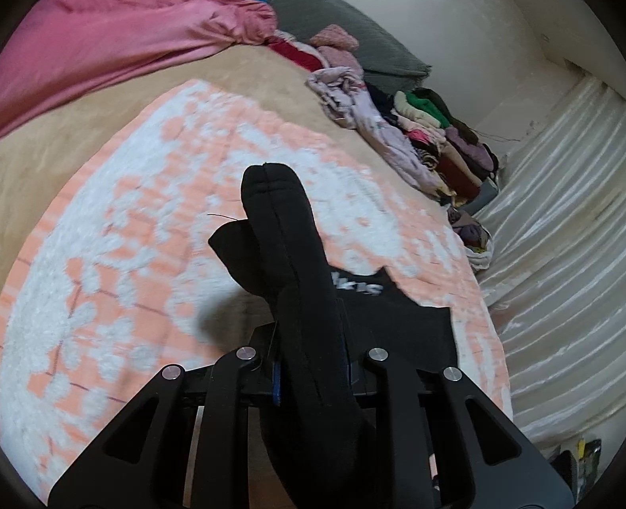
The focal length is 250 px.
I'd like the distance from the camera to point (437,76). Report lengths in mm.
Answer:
~1535 millimetres
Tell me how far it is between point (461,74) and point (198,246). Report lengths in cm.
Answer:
~259.1 centimetres
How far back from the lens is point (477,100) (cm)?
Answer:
~168.2 centimetres
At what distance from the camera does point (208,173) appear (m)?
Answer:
~0.268 metres
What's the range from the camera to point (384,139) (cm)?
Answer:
~82.5 centimetres
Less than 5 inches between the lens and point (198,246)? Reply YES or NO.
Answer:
NO
